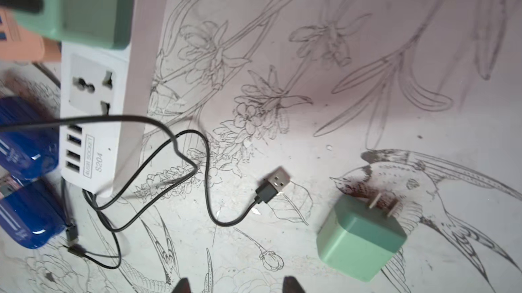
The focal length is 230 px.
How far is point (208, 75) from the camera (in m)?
0.165
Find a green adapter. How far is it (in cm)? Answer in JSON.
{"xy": [361, 237], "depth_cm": 15.1}
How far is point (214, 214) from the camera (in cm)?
20.3
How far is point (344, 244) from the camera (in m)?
0.156
